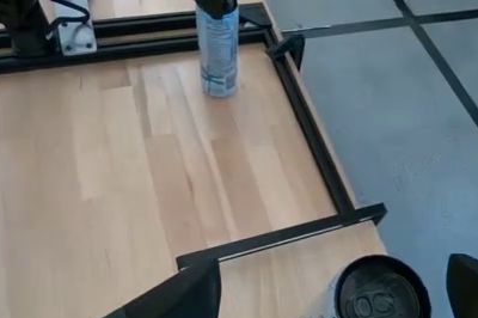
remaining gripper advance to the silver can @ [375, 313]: 8 centimeters
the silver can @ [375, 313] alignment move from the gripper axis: right: 3 centimeters, down: 7 centimeters
